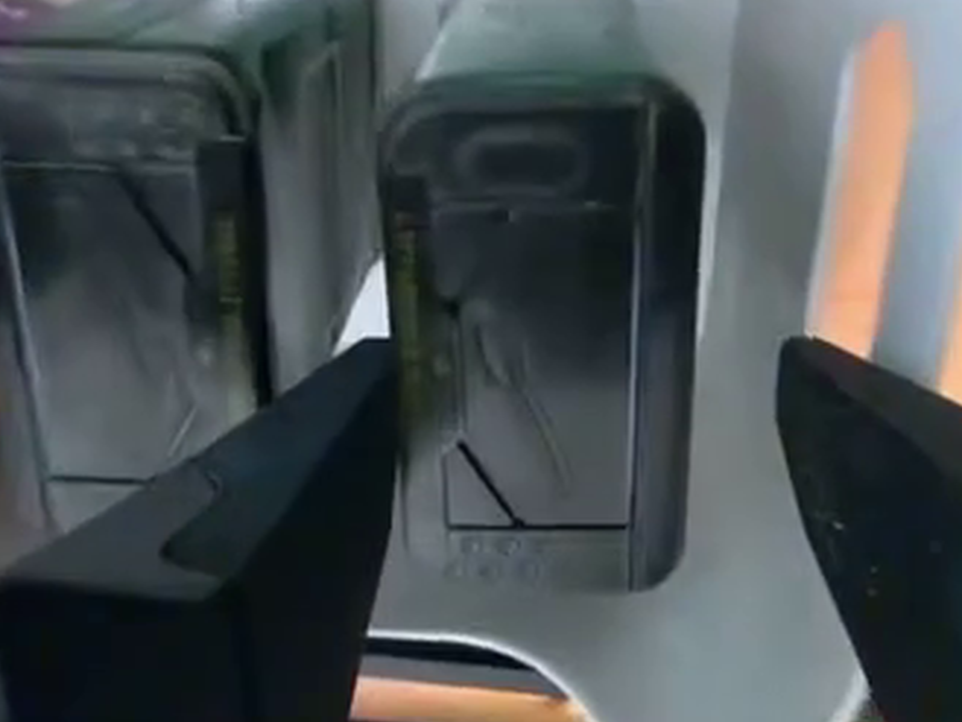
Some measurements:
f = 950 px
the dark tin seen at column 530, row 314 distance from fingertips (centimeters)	2.1
